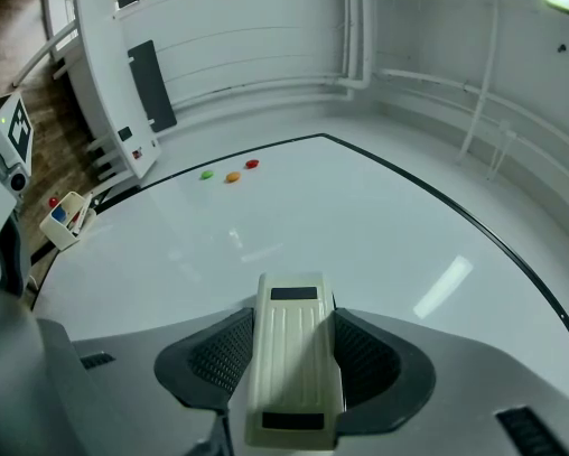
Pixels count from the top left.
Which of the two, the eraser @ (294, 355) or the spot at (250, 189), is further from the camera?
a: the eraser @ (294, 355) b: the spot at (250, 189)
b
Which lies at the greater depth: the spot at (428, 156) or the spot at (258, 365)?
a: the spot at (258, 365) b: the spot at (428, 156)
b
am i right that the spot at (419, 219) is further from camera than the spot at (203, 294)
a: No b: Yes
b
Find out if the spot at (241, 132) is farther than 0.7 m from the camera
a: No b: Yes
b
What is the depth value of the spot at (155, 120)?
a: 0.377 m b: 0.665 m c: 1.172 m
c
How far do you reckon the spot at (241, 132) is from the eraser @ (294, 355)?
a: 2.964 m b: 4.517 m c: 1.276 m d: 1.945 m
d
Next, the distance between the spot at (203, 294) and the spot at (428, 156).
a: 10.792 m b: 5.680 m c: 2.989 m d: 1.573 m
d
